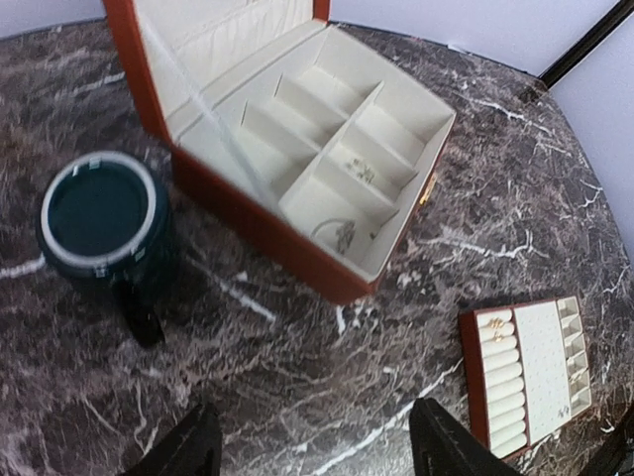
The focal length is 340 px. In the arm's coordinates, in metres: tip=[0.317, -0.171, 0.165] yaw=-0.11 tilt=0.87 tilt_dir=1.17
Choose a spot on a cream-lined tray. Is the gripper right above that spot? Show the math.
Cream-lined tray: at (525, 351)
Spot straight below the gripper: (247, 394)
Gap right in the picture ≈ 0.272 m
Gap up in the picture ≈ 0.019 m
Picture right, in the arm's axes = (cos(yaw), sin(yaw)) = (cos(-0.11), sin(-0.11)) = (0.994, -0.110)
Picture up, in the arm's axes = (-sin(yaw), cos(yaw)) = (0.110, 0.994)
Move = gap right * picture right + gap up * picture up = 0.272 * (0.994, -0.110) + 0.019 * (0.110, 0.994) = (0.272, -0.011) m
Target = tip + move = (0.317, -0.171) + (0.272, -0.011) = (0.589, -0.182) m
Length of the move = sqrt(0.272^2 + (-0.011)^2) = 0.272 m
Lined up (within 0.02 m)? 0.272 >= 0.02, so no
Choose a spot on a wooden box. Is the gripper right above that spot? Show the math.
Wooden box: at (210, 63)
Spot straight below the gripper: (247, 394)
Gap right in the picture ≈ -0.055 m
Gap up in the picture ≈ 0.226 m
Picture right, in the arm's axes = (cos(yaw), sin(yaw)) = (cos(-0.11), sin(-0.11)) = (0.994, -0.110)
Picture up, in the arm's axes = (-sin(yaw), cos(yaw)) = (0.110, 0.994)
Move = gap right * picture right + gap up * picture up = -0.055 * (0.994, -0.110) + 0.226 * (0.110, 0.994) = (-0.030, 0.231) m
Target = tip + move = (0.317, -0.171) + (-0.030, 0.231) = (0.287, 0.060) m
Length of the move = sqrt((-0.030)^2 + 0.231^2) = 0.233 m
Lined up (within 0.02 m)? 0.233 >= 0.02, so no
